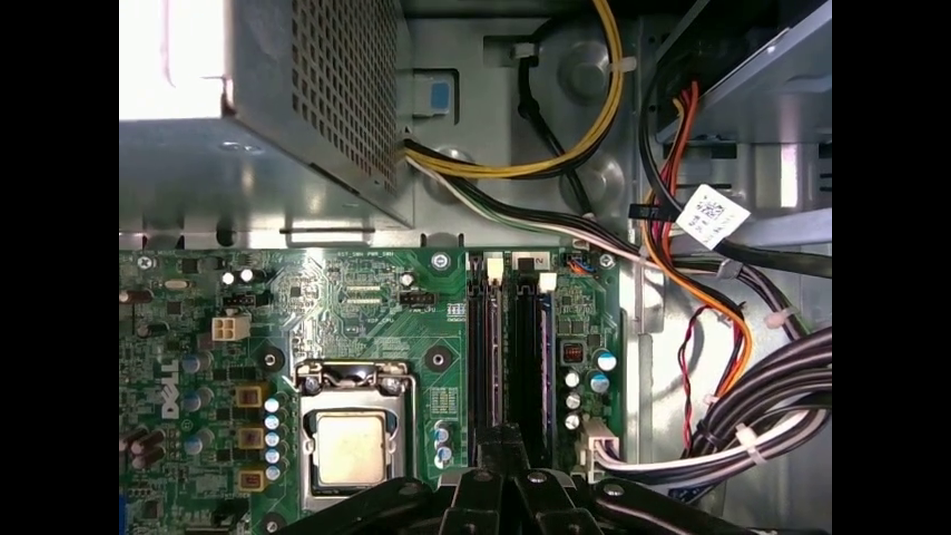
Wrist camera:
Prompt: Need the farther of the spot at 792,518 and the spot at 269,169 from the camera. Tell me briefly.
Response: The farther one is the spot at 792,518.

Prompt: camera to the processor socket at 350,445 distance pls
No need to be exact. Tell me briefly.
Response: Roughly 19 centimetres.

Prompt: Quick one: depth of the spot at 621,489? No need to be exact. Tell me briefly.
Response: Somewhere near 10 centimetres.

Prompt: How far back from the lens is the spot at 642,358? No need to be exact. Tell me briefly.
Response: Depth: 20 centimetres.

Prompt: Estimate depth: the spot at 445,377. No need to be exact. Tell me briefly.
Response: 19 centimetres, roughly.

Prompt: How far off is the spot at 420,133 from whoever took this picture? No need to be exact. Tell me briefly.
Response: It's 21 centimetres away.

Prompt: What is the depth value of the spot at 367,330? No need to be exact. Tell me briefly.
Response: Looks like 20 centimetres.

